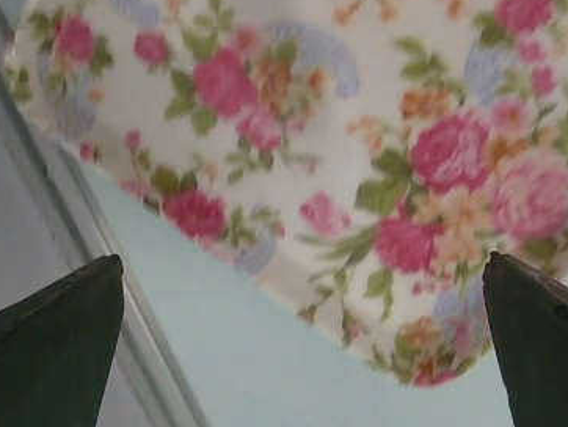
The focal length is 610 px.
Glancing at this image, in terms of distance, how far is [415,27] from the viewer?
0.204 meters

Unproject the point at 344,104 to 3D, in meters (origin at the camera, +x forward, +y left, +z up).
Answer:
(0.220, -0.022, 0.040)

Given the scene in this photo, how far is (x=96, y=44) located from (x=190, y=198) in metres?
0.068

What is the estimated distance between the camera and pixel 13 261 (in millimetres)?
312

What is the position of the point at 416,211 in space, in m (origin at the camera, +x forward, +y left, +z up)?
(0.230, -0.050, 0.001)

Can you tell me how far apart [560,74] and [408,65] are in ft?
0.167

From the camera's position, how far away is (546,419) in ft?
0.359

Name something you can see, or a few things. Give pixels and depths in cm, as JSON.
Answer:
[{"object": "floral tray", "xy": [432, 175], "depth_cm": 22.4}]

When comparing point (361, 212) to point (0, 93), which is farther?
point (0, 93)

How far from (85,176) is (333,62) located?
0.118 m

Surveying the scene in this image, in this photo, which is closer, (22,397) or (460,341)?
(22,397)

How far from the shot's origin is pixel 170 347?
0.285 metres

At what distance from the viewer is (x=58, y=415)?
114 millimetres

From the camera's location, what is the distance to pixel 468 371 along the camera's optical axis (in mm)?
254

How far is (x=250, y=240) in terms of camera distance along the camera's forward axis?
9.80 inches

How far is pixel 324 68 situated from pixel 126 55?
76 mm

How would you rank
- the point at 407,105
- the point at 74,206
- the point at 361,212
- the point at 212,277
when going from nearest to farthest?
the point at 407,105, the point at 361,212, the point at 212,277, the point at 74,206

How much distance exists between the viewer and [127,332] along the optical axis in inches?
13.60
